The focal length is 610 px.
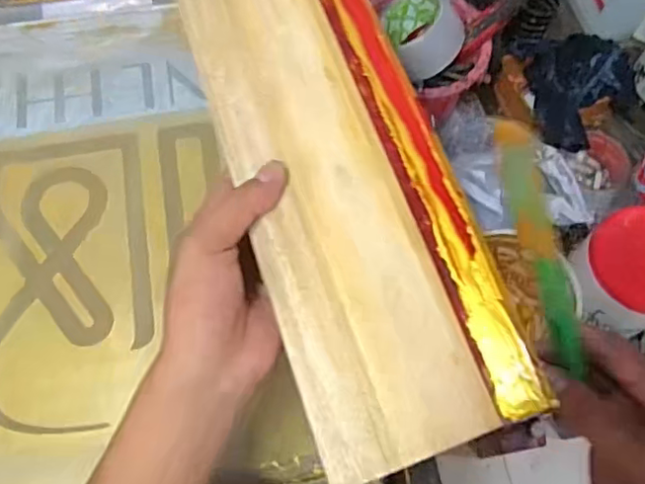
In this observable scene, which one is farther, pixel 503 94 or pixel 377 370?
pixel 503 94

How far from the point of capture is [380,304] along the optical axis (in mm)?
321

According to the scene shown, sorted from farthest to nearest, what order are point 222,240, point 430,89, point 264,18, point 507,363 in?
point 430,89 → point 264,18 → point 222,240 → point 507,363

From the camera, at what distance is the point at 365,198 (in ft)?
1.108

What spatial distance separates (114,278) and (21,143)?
162mm

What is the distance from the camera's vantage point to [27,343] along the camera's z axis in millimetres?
501

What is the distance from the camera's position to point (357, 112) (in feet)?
1.158

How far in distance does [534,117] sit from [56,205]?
1.753ft

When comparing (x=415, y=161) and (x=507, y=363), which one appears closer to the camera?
(x=507, y=363)

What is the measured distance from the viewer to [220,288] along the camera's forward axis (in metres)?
0.332

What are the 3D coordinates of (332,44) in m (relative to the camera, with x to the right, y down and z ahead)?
(0.007, -0.121, 0.370)

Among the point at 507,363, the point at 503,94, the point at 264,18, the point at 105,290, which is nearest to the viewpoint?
the point at 507,363

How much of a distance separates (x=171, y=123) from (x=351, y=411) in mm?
370

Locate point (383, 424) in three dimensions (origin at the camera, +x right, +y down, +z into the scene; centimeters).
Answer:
(3.1, 8.9, 30.5)

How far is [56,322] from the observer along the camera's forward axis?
0.511 meters

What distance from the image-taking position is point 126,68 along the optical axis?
23.76 inches

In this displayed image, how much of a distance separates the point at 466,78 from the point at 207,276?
420mm

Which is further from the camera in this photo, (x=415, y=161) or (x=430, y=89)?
(x=430, y=89)

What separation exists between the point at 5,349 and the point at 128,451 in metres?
0.234

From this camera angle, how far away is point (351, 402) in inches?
12.29

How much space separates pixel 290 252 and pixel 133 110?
12.60 inches

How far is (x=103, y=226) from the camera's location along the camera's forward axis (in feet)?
1.791

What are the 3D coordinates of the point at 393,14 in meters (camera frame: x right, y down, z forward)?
(0.082, -0.262, 0.686)
